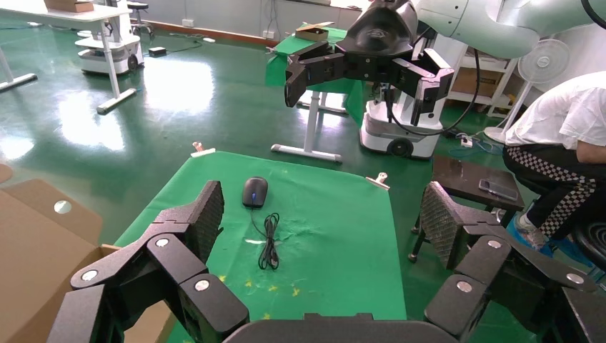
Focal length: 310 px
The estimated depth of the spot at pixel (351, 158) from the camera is 7 feet.
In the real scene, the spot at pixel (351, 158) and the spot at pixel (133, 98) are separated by 6 feet, point to point.
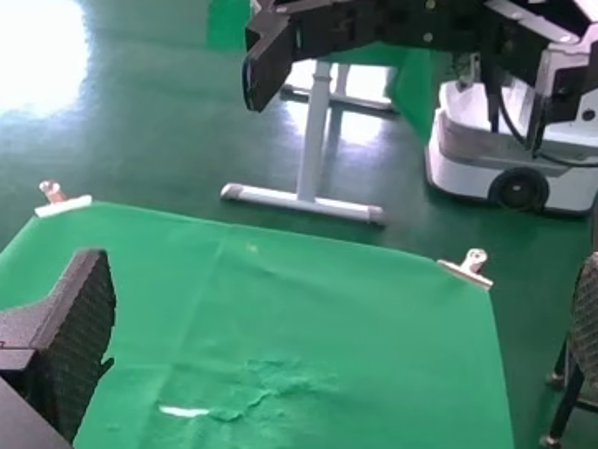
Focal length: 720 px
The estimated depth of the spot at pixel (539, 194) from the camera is 7 feet.
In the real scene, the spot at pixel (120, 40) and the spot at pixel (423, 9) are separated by 10 feet, point to point.
